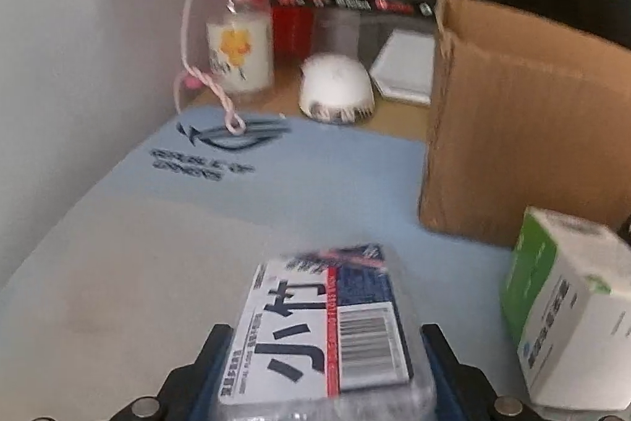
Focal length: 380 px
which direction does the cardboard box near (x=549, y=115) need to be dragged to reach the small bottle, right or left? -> left
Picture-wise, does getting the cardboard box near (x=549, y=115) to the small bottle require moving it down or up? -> up
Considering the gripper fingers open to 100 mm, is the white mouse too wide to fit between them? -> no
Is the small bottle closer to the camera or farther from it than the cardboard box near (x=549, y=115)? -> farther
